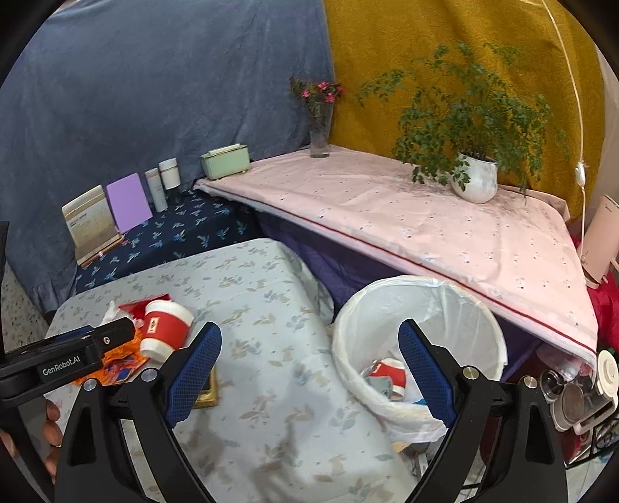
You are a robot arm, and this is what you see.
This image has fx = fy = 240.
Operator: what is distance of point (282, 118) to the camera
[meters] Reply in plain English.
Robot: Roughly 1.071m.
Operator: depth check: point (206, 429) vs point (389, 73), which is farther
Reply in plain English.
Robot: Point (389, 73), I'd say.
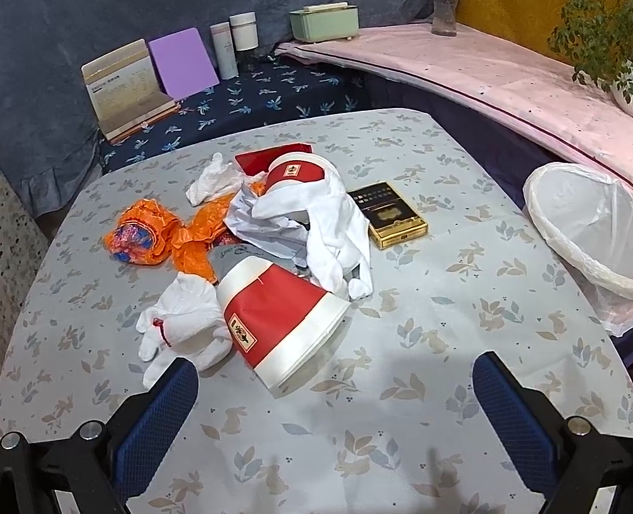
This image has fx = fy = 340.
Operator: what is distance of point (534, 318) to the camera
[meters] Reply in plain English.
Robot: Roughly 0.250m.
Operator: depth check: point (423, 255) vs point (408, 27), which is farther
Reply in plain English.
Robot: Point (408, 27), I'd say.
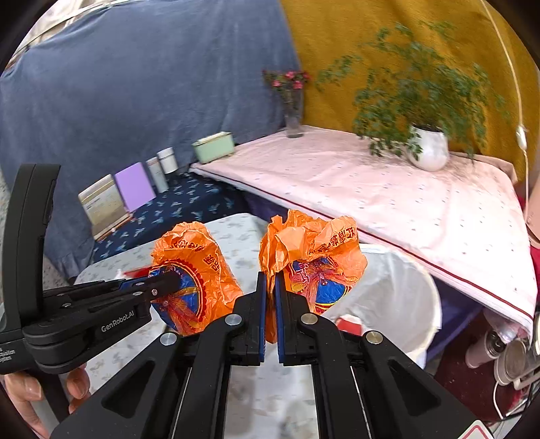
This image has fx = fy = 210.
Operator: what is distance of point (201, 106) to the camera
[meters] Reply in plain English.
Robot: Roughly 0.931m.
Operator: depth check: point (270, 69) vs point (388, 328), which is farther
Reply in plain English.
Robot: Point (270, 69), I'd say.
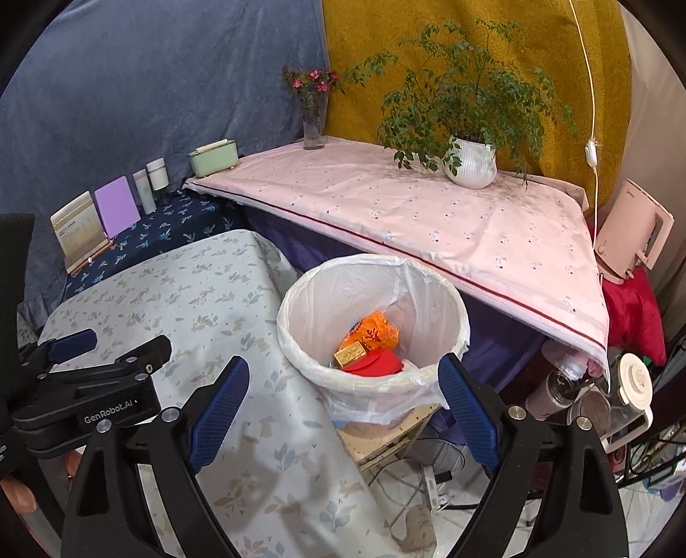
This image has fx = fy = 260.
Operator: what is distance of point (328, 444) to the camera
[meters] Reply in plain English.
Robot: Roughly 0.224m.
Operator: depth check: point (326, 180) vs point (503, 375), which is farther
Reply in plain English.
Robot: Point (326, 180), I'd say.
